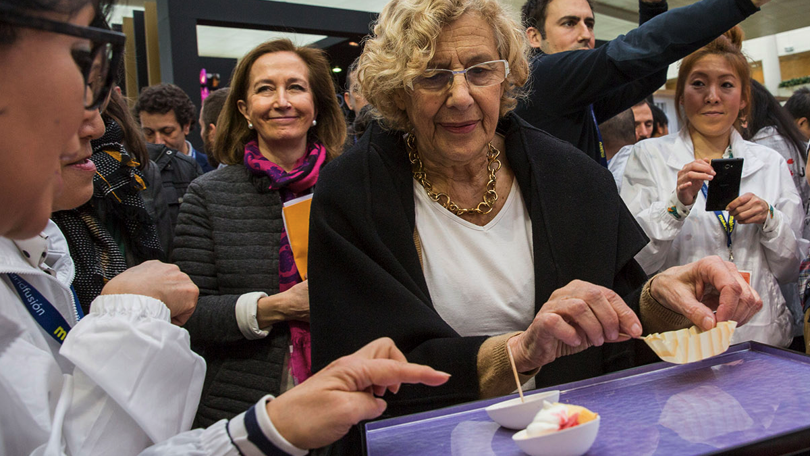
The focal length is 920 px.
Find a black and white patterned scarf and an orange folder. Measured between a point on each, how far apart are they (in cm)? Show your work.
Black and white patterned scarf: pixel (117, 213), depth ≈ 188.6 cm
Orange folder: pixel (298, 229), depth ≈ 193.6 cm
Difference across the image ≈ 36.4 cm
Depth difference = 193.6 − 188.6 = 5.0 cm
Distance = √(difference across the image² + depth difference²) = √(36.4² + 5.0²) = 36.7 cm
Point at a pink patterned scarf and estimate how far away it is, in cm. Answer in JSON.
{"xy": [286, 259], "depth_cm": 194.3}
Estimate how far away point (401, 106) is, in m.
1.69
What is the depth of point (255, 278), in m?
1.94
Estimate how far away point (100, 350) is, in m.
1.25
